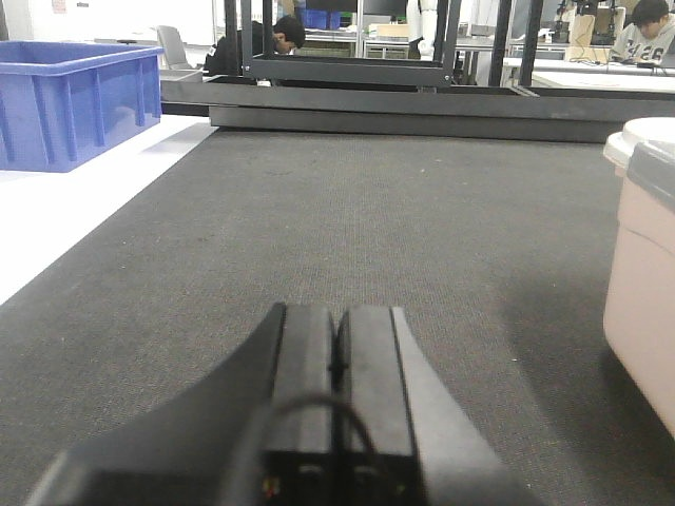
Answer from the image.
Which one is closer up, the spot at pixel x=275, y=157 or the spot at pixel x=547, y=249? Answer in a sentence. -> Of the spot at pixel x=275, y=157 and the spot at pixel x=547, y=249, the shallower in depth is the spot at pixel x=547, y=249.
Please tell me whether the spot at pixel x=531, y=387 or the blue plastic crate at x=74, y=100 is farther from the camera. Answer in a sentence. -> In this photo, of the spot at pixel x=531, y=387 and the blue plastic crate at x=74, y=100, the more distant one is the blue plastic crate at x=74, y=100.
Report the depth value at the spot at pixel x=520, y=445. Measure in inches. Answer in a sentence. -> The depth of the spot at pixel x=520, y=445 is 10.8in.
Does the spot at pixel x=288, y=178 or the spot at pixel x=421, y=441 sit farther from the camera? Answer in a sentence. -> As for the spot at pixel x=288, y=178 and the spot at pixel x=421, y=441, the farther away is the spot at pixel x=288, y=178.
